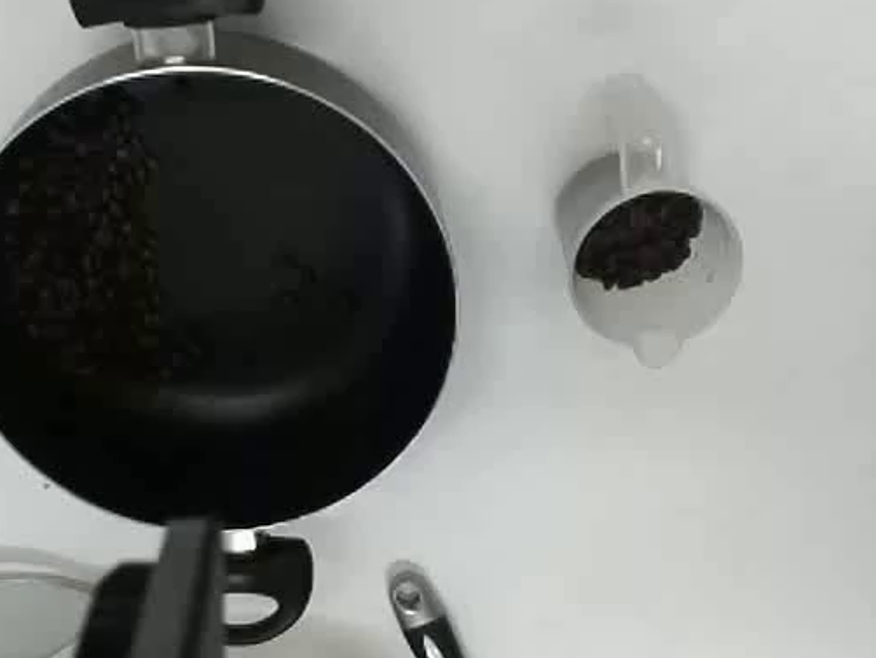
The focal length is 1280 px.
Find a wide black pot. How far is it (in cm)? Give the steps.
Position in the image: (198, 288)
Edge pixels: (8, 145), (454, 324)
Apparent span = sqrt((454 - 8)**2 + (324 - 145)**2) = 481 px
Actual span ~ 24.5 cm
Depth = focal length * actual span / apparent span = 1280 * 24.5 / 481 = 65.2 cm
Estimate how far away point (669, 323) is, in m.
0.704
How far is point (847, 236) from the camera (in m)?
0.698
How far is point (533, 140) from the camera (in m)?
0.676
